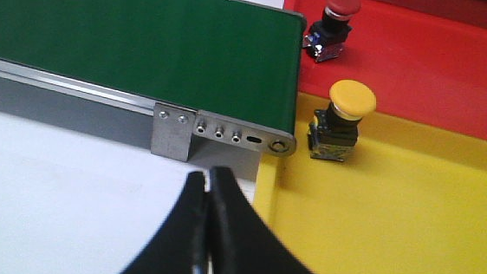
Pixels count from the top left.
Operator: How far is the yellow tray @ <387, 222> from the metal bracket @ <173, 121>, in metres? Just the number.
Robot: 0.199
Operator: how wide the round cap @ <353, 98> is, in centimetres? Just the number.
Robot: 3.5
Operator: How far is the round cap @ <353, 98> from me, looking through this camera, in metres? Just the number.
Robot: 0.347
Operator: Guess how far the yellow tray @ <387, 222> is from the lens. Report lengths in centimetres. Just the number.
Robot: 36.1
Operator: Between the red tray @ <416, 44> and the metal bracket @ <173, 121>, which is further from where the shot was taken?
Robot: red tray
